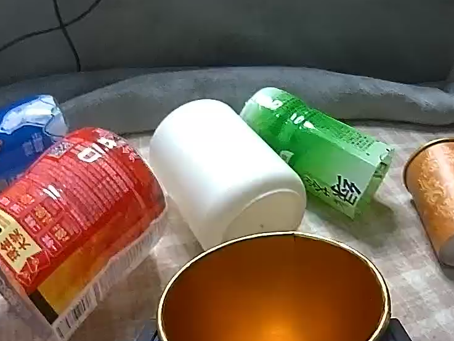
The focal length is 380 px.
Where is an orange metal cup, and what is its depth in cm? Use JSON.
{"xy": [443, 174], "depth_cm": 26.4}
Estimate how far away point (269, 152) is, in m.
0.221
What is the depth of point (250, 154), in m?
0.214
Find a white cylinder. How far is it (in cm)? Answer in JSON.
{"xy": [231, 188], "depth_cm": 19.9}
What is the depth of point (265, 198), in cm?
20.3
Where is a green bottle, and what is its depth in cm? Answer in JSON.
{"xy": [341, 166], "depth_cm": 26.3}
